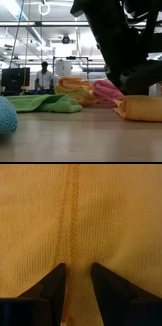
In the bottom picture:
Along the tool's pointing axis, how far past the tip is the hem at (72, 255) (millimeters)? 6
